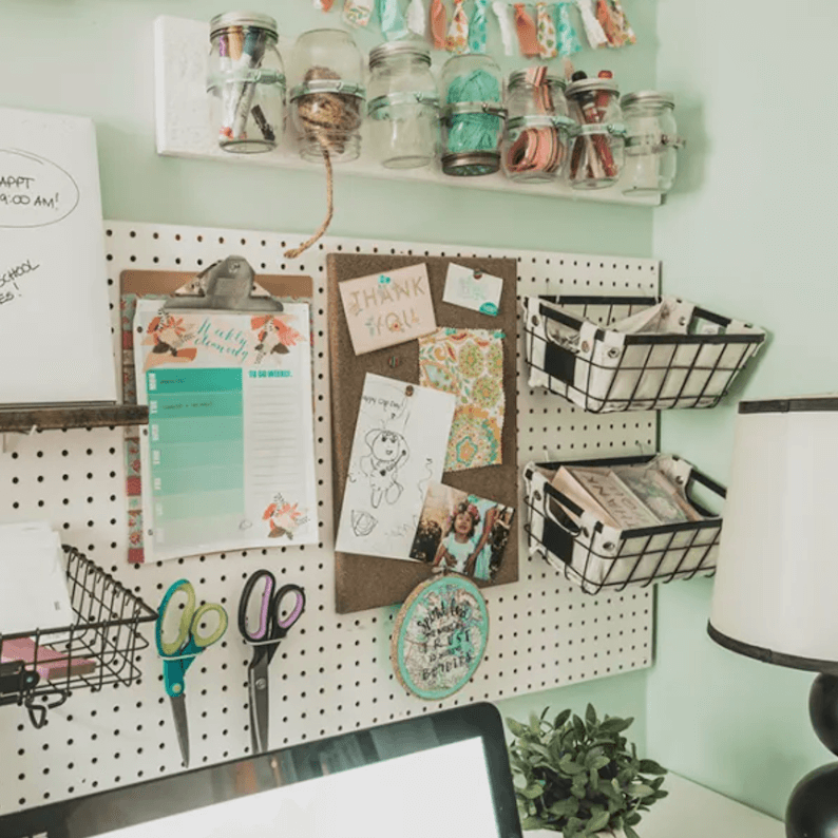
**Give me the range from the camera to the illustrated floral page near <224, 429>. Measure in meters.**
1.296

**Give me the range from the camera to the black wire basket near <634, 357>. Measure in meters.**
1.398

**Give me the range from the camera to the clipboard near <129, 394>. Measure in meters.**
1.252

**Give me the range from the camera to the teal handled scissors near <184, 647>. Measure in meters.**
1.222

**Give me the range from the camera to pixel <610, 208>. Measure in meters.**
1.607

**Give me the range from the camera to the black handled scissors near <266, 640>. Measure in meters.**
1.297

